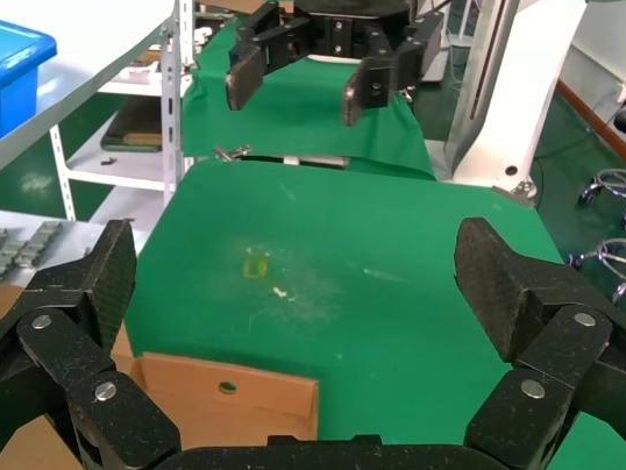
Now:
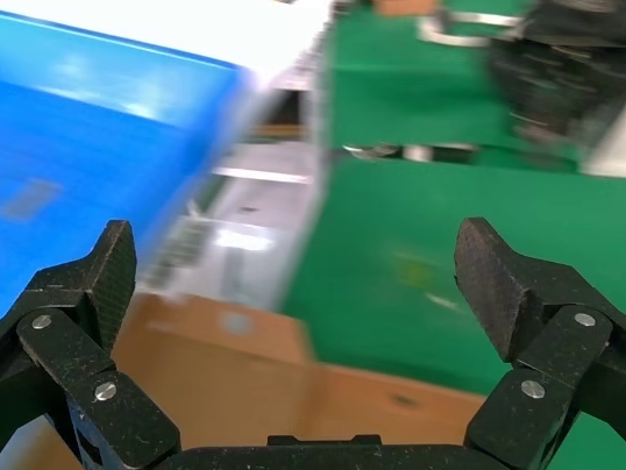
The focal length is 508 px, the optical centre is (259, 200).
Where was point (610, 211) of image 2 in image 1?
[439, 210]
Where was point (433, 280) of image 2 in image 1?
[274, 273]
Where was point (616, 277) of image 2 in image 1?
[437, 268]
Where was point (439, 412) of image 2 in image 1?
[262, 396]
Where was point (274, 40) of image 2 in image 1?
[118, 28]
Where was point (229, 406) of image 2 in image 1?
hidden
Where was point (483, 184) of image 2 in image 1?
[332, 185]
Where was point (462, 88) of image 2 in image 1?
[329, 102]
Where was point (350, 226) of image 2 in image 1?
[201, 222]
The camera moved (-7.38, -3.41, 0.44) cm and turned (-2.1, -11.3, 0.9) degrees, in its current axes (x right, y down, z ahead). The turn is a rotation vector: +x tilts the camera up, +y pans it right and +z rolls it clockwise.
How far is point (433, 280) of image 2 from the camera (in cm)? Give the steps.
In image 1: (274, 273)
Lens distortion: small
Without the rotation = (274, 273) rotated by (2.1, 11.3, -0.9) degrees = (377, 255)
Shift in x = 377 - 433 = -56 px
Pixels from centre = 377 - 259 = 118 px
Depth = (focal length × move right - pixels from centre × move ahead) / shift = (508 × (-7.38) - 118 × 0.44) / (-56) = (-3749.04 - 51.92) / (-56) = -3800.96 / (-56) = 67.9 cm
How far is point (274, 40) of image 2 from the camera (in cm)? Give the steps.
In image 1: (118, 28)
Lens distortion: small
Without the rotation = (118, 28) rotated by (2.1, 11.3, -0.9) degrees = (218, 15)
Shift in x = 218 - 274 = -56 px
Pixels from centre = 218 - 259 = -41 px
Depth = (focal length × move right - pixels from centre × move ahead) / shift = (508 × (-7.38) - (-41) × 0.44) / (-56) = (-3749.04 - (-18.04)) / (-56) = -3731 / (-56) = 66.6 cm
